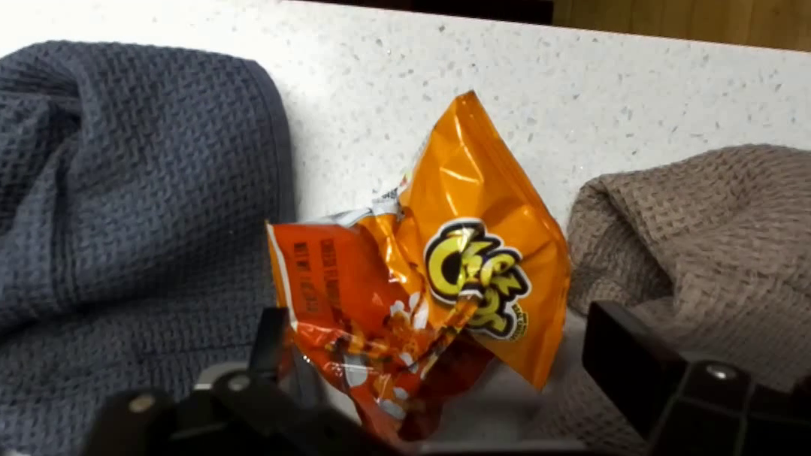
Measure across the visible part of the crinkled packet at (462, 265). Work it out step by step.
True size: about 10.2 cm
Endpoints: (311, 361), (547, 212)
Size in pixels = sqrt((547 - 311)^2 + (361 - 212)^2) = 279 px
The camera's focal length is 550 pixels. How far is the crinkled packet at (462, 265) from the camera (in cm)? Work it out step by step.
Distance = focal length * true size / size in pixels = 550 * 10.2 / 279 = 20.1 cm
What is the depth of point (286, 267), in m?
0.193
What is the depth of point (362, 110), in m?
0.230
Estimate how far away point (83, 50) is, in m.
0.196
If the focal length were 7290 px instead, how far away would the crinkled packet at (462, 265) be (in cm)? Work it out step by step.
Distance = focal length * true size / size in pixels = 7290 * 10.2 / 279 = 266.5 cm
